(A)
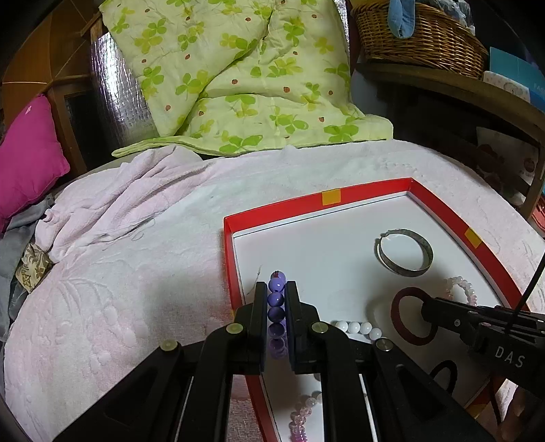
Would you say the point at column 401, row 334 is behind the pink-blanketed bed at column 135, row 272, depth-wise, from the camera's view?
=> no
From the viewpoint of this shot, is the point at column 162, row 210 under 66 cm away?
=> yes
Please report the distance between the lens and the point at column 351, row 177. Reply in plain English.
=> The camera is 32.7 cm from the point at column 351, row 177.
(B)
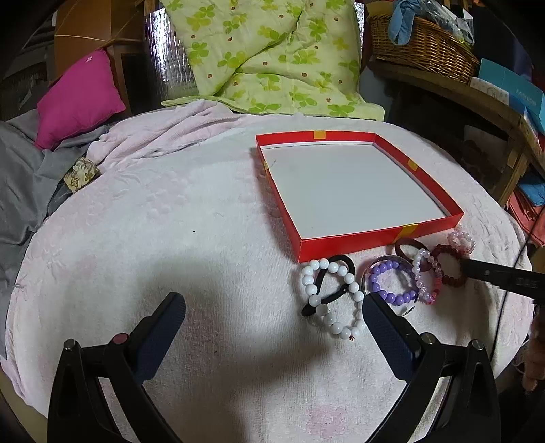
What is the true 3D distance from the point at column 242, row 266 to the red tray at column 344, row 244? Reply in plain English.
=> approx 9.9 cm
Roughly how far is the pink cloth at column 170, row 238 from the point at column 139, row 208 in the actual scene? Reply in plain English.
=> It comes to 9.9 cm.
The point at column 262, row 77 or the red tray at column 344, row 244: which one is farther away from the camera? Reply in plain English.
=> Farther: the point at column 262, row 77
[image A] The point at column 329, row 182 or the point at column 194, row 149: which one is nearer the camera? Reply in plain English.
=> It's the point at column 329, row 182.
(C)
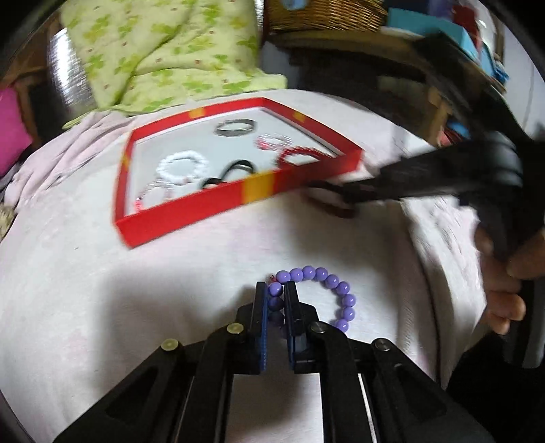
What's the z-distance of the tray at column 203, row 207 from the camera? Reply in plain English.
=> I'd estimate 16.6 cm.
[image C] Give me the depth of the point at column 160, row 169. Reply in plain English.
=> Close to 21.6 cm.
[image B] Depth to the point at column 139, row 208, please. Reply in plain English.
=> About 26.6 cm from the camera.
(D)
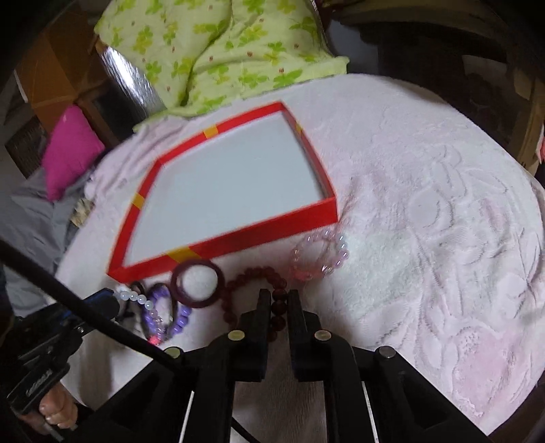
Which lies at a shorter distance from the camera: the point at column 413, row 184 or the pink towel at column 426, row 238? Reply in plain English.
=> The nearer one is the pink towel at column 426, row 238.
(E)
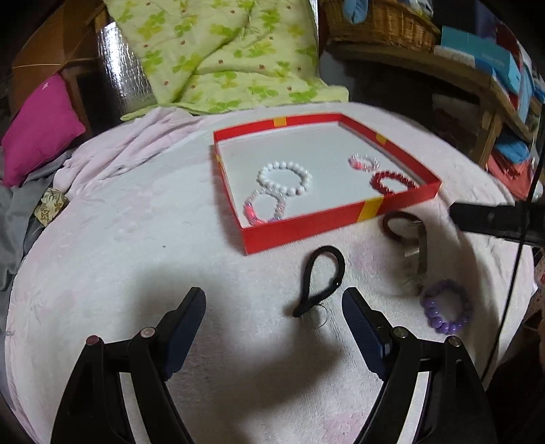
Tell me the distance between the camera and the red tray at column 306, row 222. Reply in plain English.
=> Estimated at 17.5 cm.
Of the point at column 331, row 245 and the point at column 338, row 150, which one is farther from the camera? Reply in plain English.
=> It would be the point at column 338, row 150.
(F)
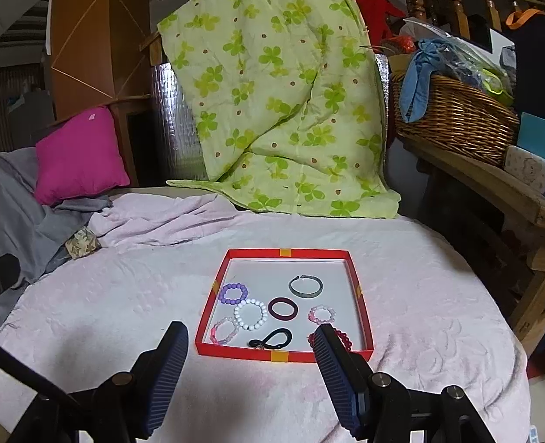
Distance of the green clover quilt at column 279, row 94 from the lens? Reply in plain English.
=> 92.4 cm or so.
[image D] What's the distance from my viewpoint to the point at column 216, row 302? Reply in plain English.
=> Its depth is about 16.2 cm.
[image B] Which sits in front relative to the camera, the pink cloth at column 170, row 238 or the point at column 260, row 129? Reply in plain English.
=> Should be the pink cloth at column 170, row 238.
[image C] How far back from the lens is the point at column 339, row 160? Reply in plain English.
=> 20.5 cm, roughly.
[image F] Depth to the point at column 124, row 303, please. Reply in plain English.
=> Roughly 46.1 cm.
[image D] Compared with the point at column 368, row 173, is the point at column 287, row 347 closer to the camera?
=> yes
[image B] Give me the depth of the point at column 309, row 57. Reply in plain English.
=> The depth is 62.8 cm.
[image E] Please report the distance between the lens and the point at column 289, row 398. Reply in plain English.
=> It's about 10.6 cm away.
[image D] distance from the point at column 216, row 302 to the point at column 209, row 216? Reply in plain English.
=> Close to 9.9 cm.
